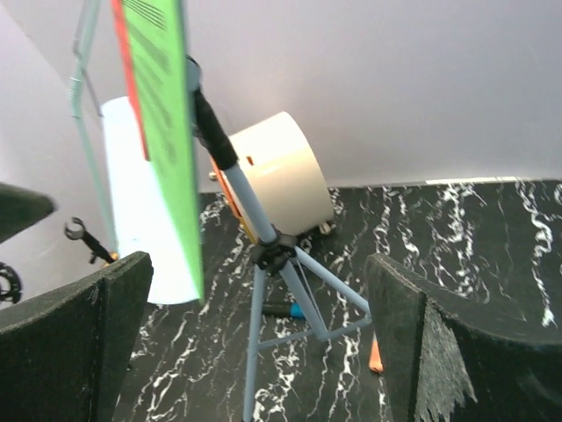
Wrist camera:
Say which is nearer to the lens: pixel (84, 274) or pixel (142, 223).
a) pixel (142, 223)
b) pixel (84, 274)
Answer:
a
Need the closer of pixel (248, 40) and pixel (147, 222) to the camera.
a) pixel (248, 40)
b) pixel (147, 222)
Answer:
b
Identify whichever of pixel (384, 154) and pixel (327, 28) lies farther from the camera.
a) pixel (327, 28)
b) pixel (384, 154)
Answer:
b
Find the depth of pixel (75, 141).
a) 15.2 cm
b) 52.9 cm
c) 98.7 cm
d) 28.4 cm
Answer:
c
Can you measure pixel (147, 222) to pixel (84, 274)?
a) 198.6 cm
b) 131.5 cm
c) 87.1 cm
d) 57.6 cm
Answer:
c
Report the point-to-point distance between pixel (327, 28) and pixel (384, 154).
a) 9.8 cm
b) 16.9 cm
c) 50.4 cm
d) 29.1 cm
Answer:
d
